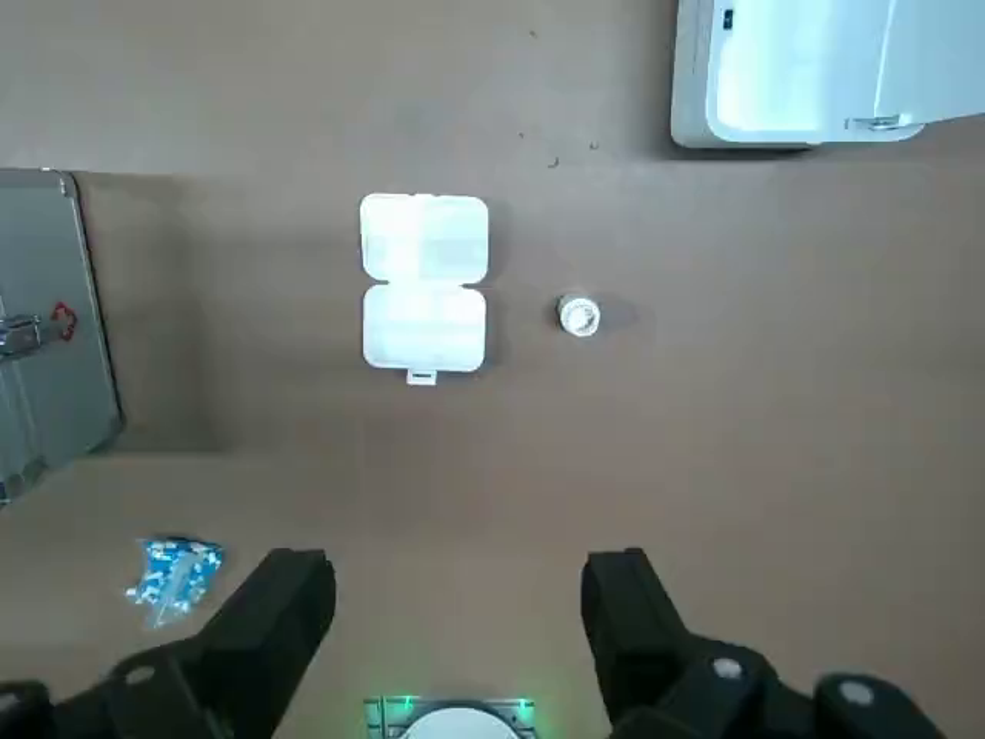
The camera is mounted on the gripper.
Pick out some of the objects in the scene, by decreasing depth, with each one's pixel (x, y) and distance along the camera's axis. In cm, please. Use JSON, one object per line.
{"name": "blue and white packet", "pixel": [179, 571], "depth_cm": 60.6}
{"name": "white plastic box", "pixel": [422, 319], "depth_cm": 54.0}
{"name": "white bottle cap", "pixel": [579, 316], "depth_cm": 51.1}
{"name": "gray metal box", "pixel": [59, 405], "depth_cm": 50.0}
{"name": "white plastic box", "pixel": [748, 73], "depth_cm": 47.8}

